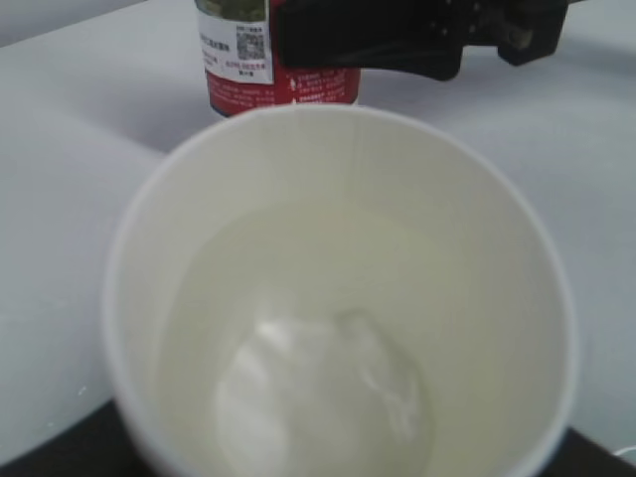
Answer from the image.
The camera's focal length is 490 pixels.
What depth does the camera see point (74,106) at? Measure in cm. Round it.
Around 25 centimetres.
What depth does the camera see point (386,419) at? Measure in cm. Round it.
Around 13 centimetres.
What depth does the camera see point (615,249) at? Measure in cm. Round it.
Around 19 centimetres.
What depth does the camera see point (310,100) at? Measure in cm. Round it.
Around 16 centimetres.
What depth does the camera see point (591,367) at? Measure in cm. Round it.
Around 14 centimetres.
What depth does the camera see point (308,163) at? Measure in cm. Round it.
Around 11 centimetres.
